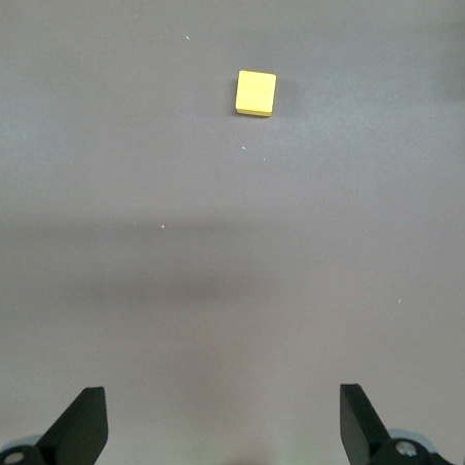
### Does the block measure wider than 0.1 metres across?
No

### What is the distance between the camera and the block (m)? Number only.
0.533

